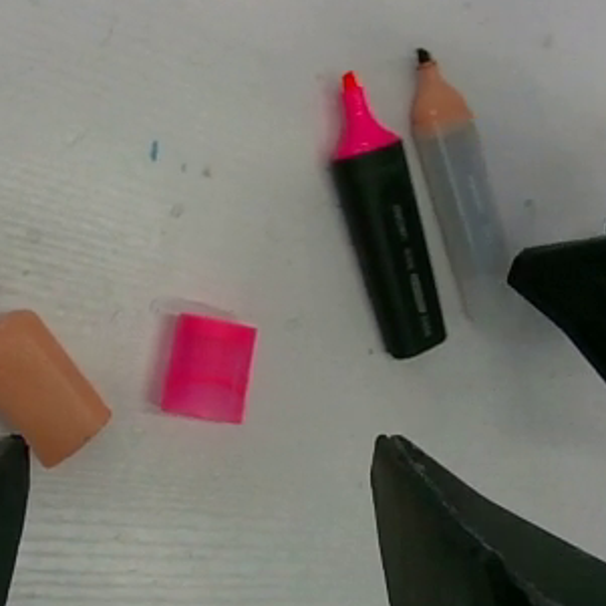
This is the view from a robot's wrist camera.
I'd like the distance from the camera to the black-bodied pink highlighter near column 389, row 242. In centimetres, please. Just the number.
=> 26.5
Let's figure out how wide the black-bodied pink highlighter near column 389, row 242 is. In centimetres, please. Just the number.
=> 2.5
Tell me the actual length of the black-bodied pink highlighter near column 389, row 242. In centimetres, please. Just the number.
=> 9.8
